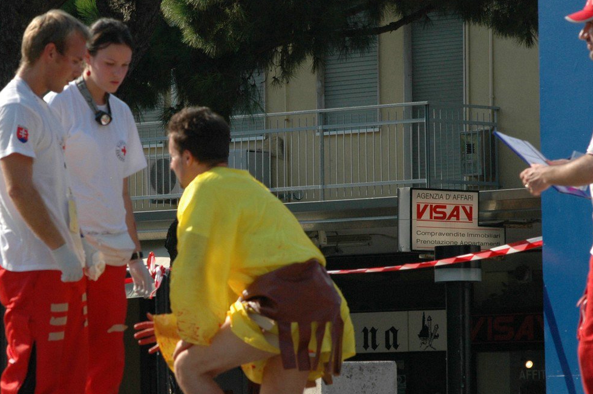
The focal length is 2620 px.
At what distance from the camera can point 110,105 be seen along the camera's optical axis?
40.4 ft

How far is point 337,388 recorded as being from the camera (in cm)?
1647

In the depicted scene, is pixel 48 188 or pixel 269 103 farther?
pixel 269 103

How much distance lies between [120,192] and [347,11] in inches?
550

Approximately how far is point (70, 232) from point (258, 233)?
82 cm

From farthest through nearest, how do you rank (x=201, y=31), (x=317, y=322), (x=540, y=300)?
(x=540, y=300)
(x=201, y=31)
(x=317, y=322)

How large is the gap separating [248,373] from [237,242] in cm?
59

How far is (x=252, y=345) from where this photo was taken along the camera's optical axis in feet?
34.5

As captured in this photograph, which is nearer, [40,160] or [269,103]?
[40,160]

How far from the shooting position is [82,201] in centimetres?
1197

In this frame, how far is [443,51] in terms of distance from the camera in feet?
124

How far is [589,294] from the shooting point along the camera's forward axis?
10.9 meters

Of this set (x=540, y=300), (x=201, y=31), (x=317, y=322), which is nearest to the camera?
(x=317, y=322)

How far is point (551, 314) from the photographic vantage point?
14.4 m

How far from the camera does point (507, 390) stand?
38133 millimetres

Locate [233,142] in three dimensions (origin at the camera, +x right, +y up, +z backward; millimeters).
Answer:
(-929, 800, -38461)

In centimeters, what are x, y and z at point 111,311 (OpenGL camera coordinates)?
(-81, -51, -1152)

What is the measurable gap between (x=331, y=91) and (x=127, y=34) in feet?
89.5

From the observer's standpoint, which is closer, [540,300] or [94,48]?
[94,48]

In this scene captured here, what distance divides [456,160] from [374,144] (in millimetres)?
1925

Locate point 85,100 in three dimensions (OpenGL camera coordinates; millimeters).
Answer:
(-978, 445, -12099)

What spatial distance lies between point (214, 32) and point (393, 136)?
13254 mm

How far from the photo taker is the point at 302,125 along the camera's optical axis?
3907 cm
